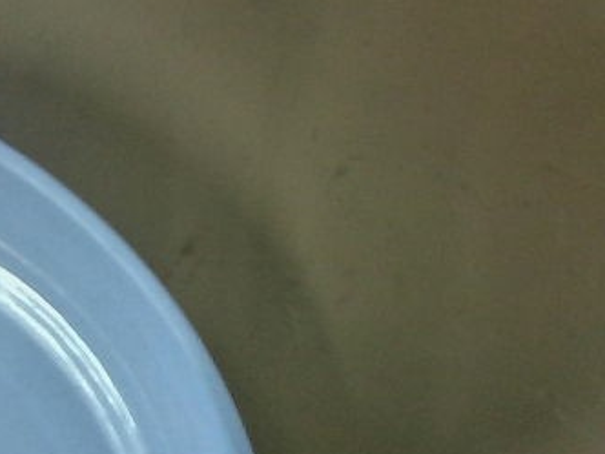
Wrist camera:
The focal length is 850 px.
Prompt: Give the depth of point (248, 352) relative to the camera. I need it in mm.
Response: 168

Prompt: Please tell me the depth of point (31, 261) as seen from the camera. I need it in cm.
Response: 15.9

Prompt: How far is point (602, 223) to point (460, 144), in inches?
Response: 1.2

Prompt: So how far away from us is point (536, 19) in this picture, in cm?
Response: 16.5

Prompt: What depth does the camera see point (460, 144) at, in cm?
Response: 16.7

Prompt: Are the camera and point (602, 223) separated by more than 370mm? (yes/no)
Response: No.

